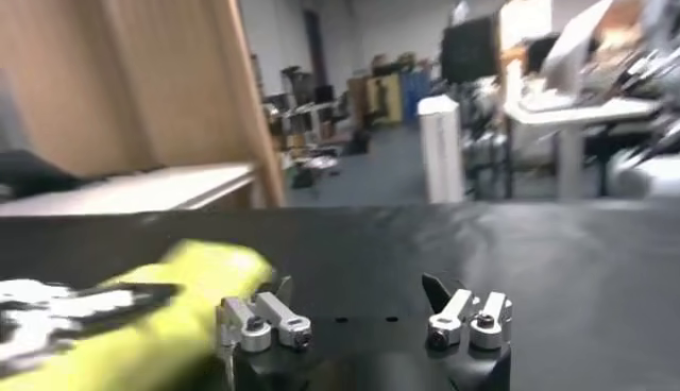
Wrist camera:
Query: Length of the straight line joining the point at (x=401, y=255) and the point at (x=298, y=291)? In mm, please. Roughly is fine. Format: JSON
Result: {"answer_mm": 167}
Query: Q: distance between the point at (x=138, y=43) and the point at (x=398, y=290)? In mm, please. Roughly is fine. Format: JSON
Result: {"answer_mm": 1543}
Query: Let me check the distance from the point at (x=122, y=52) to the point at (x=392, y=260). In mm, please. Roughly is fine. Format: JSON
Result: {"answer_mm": 1542}
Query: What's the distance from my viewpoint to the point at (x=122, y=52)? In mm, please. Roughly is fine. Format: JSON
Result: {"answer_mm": 1439}
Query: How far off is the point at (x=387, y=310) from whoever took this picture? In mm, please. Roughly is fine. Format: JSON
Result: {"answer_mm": 367}
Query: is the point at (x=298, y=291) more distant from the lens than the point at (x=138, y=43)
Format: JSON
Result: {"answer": false}
